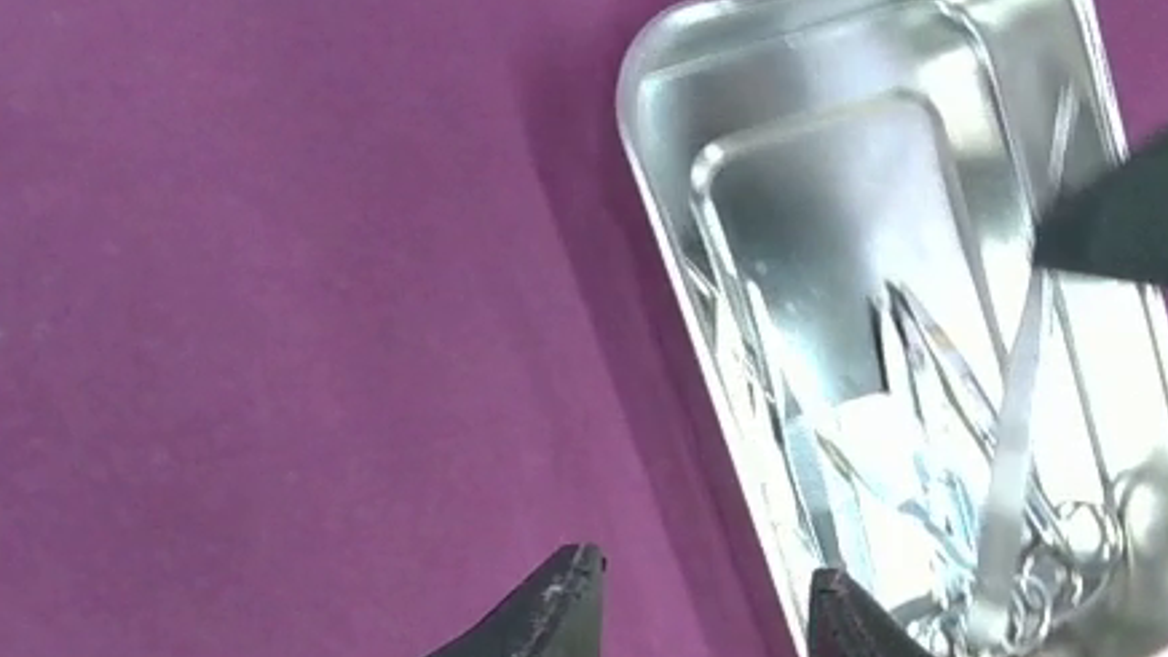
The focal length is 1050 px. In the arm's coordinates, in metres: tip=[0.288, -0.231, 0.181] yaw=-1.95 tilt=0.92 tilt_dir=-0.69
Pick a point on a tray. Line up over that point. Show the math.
Tray: pixel (665, 38)
Going straight down, the gripper lands at: (492, 502)
Offset right in the image: about 0.032 m
Offset up in the image: about 0.122 m
Image right, in the arm's axes = (cos(yaw), sin(yaw)) = (cos(-1.95), sin(-1.95)) = (-0.370, -0.929)
Image up, in the arm's axes = (-sin(yaw), cos(yaw)) = (0.929, -0.370)
Move = offset right * image right + offset up * image up = 0.032 * (-0.370, -0.929) + 0.122 * (0.929, -0.370) = (0.101, -0.075) m
Target = tip + move = (0.288, -0.231) + (0.101, -0.075) = (0.389, -0.306) m
Length of the move = sqrt(0.101^2 + (-0.075)^2) = 0.126 m
Already lined up (within 0.02 m)? 0.126 >= 0.02, so no
